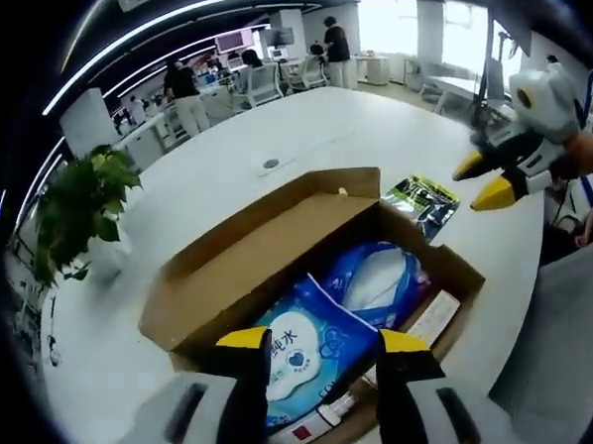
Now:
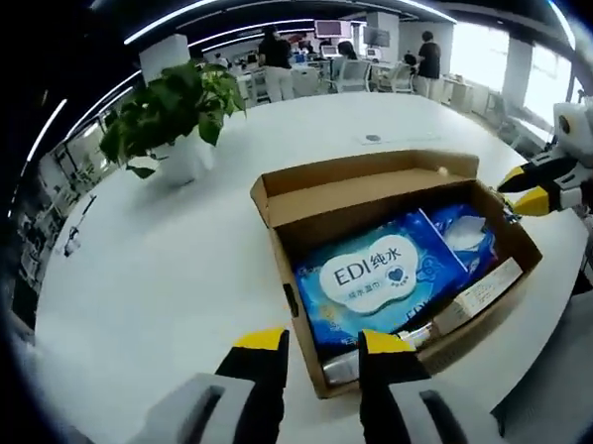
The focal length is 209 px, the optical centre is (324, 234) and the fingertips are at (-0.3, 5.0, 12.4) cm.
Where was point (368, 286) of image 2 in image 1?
[274, 376]
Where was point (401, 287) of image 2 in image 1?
[305, 372]
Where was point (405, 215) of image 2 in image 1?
[293, 287]
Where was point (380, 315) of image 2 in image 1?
[295, 398]
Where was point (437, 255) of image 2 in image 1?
[339, 324]
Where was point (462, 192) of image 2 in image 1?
[366, 222]
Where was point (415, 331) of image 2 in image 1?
[336, 402]
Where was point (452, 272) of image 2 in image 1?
[360, 339]
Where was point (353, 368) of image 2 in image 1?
[286, 443]
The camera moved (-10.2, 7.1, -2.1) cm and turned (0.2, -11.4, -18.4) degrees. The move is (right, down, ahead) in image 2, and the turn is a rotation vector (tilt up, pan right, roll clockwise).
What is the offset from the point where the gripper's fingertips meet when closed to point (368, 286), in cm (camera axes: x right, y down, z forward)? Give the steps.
Same point in image 1: (274, 376)
Lens distortion: too large to triangulate
Estimated depth ~ 20.1 cm
Right of the camera ~ 4.4 cm
Down from the camera ~ 5.2 cm
From the fingertips = (right, down, depth) - fingertips = (4.4, 5.2, 20.1) - (-0.3, 5.0, 12.4) = (4.7, 0.2, 7.7) cm
Between the fingers? no
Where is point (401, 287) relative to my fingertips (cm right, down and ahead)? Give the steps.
Same point in image 1: (305, 372)
Lens distortion: too large to triangulate
Estimated depth ~ 19.5 cm
Right of the camera ~ 7.7 cm
Down from the camera ~ 5.4 cm
From the fingertips = (right, down, depth) - fingertips = (7.7, 5.4, 19.5) - (-0.3, 5.0, 12.4) = (8.0, 0.4, 7.1) cm
Between the fingers? no
